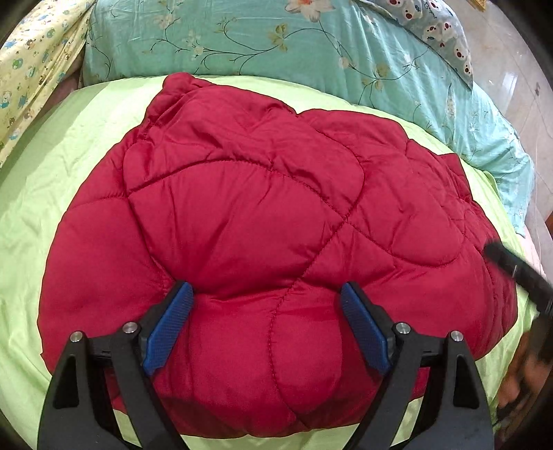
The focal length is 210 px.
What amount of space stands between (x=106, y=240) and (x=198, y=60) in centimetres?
47.3

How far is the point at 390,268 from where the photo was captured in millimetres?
110

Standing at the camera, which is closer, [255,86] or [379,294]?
[379,294]

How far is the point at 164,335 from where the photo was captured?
0.072 meters

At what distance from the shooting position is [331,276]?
4.35 inches

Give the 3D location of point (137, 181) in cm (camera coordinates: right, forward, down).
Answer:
(-8.6, 12.1, -3.0)

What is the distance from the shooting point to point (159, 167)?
4.96 inches

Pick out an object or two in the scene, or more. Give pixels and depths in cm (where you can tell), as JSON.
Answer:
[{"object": "lime-green bed sheet", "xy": [45, 194]}, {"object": "puffy red quilted jacket", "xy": [270, 222], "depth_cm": 11.4}, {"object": "turquoise floral quilt", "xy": [242, 38]}]

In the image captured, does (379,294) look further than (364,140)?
No

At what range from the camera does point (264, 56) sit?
14.26 inches

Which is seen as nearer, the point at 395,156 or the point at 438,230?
the point at 438,230

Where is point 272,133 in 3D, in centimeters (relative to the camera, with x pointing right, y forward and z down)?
(0.4, 14.7, -6.8)

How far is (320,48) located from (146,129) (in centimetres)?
43.0

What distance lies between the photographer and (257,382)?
0.082m

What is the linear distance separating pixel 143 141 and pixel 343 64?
0.476m

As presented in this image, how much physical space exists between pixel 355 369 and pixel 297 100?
0.448m

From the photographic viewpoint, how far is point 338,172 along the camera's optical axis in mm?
135

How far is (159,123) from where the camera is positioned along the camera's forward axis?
0.507 feet
